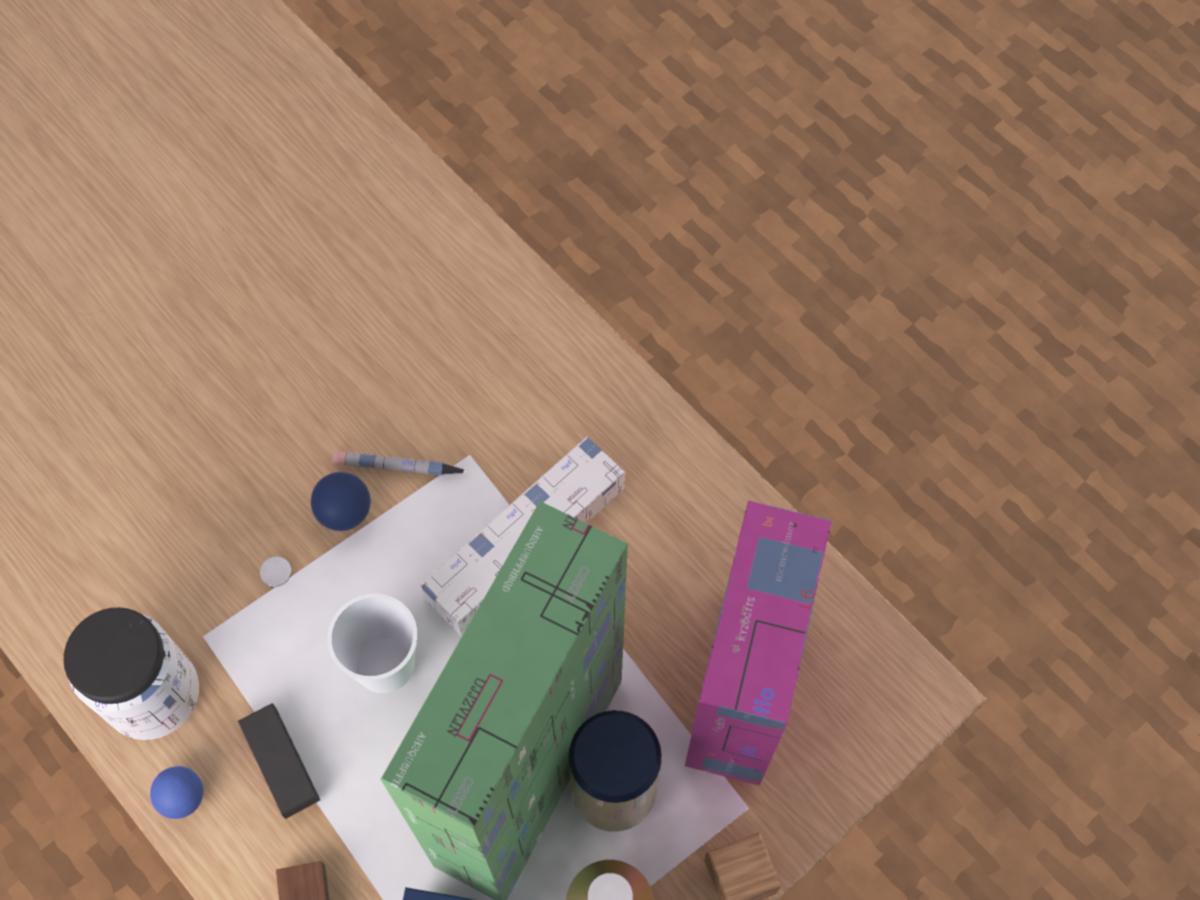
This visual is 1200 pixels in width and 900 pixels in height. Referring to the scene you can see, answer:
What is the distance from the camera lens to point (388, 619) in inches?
49.43

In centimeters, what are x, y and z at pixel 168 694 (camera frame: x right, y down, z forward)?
(-32.3, 18.3, 119.9)

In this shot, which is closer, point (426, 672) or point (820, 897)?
point (426, 672)

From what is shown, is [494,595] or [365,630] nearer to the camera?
[494,595]

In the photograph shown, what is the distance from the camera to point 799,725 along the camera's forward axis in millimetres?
1264

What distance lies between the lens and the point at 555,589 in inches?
38.14

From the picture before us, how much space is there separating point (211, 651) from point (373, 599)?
6.26 inches

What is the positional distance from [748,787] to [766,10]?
1.388 meters

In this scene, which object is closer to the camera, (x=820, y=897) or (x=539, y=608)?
(x=539, y=608)

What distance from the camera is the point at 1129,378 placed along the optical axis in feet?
6.781

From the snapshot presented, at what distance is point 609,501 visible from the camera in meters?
1.335

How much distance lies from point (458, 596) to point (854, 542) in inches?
32.67

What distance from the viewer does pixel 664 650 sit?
1.288m

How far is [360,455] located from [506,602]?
0.414 metres

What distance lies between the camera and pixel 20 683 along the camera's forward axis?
6.258 ft

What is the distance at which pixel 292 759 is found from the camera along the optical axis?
123.3 cm

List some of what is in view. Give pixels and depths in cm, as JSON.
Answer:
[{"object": "cup", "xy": [374, 642], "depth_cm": 128.5}]

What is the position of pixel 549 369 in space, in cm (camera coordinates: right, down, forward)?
(-4.4, -7.0, 138.8)
